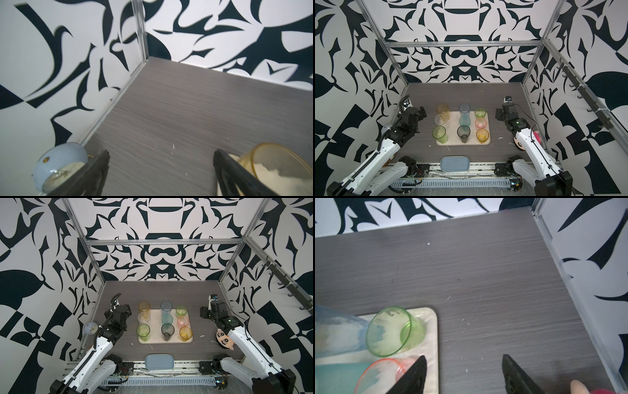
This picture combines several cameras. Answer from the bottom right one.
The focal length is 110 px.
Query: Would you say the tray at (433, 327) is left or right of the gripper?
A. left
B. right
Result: A.
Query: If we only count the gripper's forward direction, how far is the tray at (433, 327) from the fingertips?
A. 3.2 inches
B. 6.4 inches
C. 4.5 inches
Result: B.
